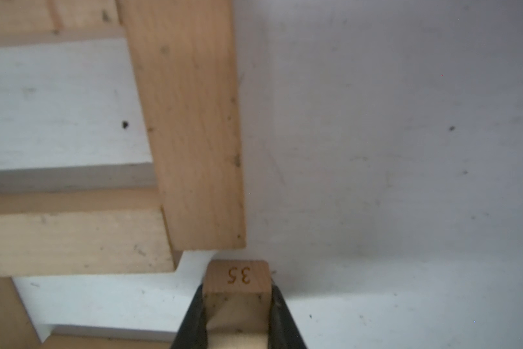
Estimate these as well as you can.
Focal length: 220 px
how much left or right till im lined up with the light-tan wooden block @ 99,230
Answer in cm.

left 4.2

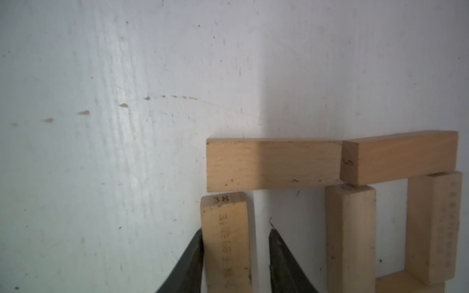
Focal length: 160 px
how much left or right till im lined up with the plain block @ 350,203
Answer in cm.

right 6.9

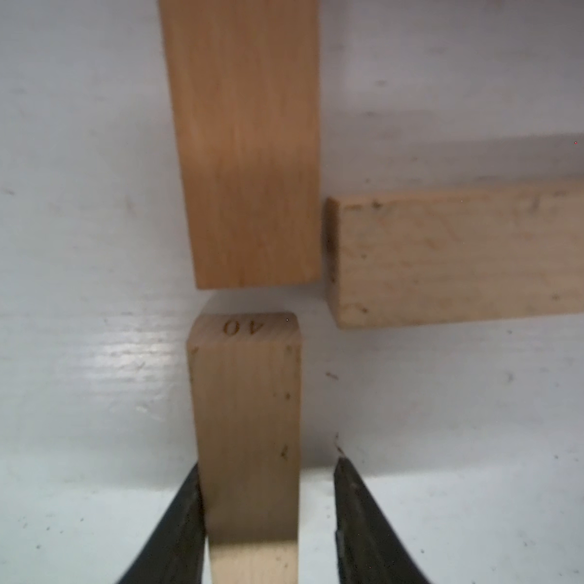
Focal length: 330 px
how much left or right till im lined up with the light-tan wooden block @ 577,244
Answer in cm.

right 5.5

